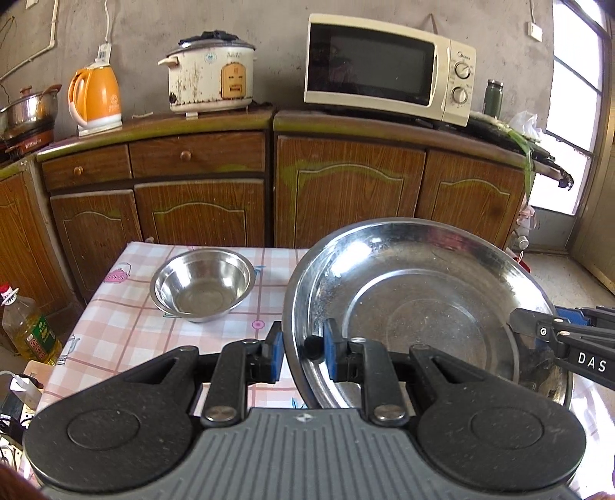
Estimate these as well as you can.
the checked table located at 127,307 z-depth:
42 centimeters.
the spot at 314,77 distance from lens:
60 centimeters.
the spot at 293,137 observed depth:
62 centimeters.
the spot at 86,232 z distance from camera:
71 centimeters.
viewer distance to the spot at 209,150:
63 centimeters.
